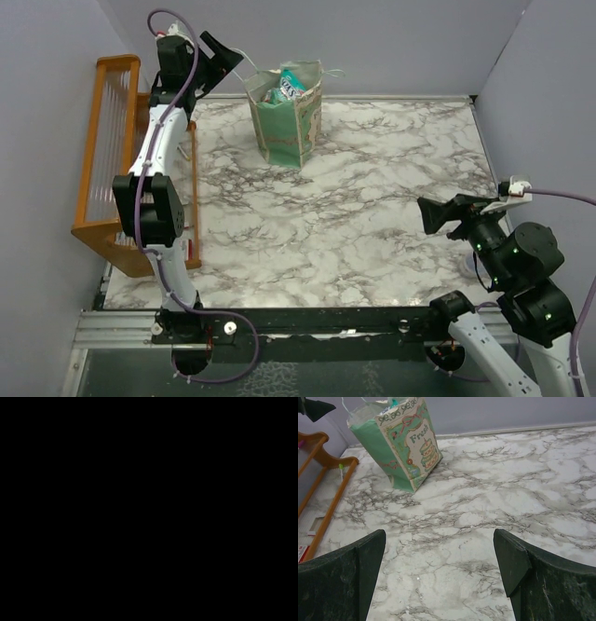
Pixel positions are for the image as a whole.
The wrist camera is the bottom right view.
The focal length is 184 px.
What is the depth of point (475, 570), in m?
0.43
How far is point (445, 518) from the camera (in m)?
0.54
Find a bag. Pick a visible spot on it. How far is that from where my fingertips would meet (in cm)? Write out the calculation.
Where the fingertips would meet: pixel (439, 532), depth: about 14.9 cm
Bag: pixel (406, 441), depth: about 51.9 cm
Ahead = object depth - fingertip depth = 51.9 - 14.9 = 37.0 cm
Right of the fingertips: about -11.2 cm
Down from the fingertips: about -21.2 cm
Distance = sqrt(ahead^2 + right^2 + down^2) = sqrt(37.0^2 + (-11.2)^2 + (-21.2)^2) = 44.1 cm
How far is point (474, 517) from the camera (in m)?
0.51
